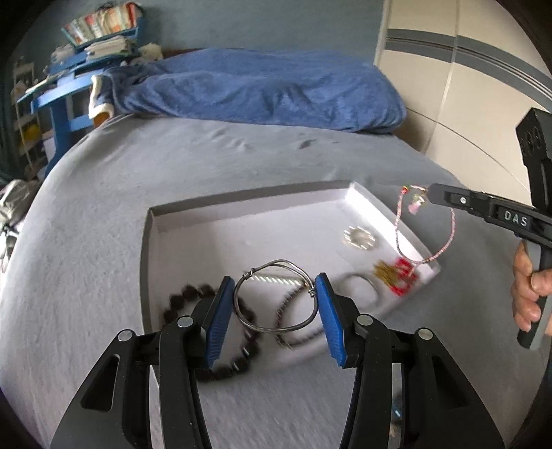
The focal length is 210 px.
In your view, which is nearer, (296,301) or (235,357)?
(235,357)

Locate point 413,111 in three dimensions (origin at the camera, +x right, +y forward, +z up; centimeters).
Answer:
(104.7, 118.4, 88.9)

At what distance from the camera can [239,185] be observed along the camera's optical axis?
32.8cm

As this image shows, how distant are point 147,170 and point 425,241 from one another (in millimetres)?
503

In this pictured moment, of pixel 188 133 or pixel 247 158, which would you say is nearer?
pixel 247 158

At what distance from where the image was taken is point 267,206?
274 mm

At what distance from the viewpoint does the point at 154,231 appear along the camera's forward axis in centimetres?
20.6

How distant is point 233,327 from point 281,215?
159mm

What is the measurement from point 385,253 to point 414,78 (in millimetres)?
1695

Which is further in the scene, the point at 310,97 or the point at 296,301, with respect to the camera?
the point at 310,97

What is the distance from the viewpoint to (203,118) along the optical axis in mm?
670

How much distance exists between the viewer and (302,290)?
19.7cm

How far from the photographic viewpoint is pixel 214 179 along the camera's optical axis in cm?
33.3

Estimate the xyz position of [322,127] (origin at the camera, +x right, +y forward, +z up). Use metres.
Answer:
(0.188, 0.773, 0.404)

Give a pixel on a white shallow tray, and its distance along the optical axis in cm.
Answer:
[242,207], 25.9 cm

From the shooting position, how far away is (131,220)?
0.23 m

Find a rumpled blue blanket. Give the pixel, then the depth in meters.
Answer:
(258, 90), 0.682 meters

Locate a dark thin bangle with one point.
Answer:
[293, 325]

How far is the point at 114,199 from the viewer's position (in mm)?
258

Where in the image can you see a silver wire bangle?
(276, 296)

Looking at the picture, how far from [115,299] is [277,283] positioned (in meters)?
0.16

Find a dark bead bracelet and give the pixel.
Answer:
(183, 296)
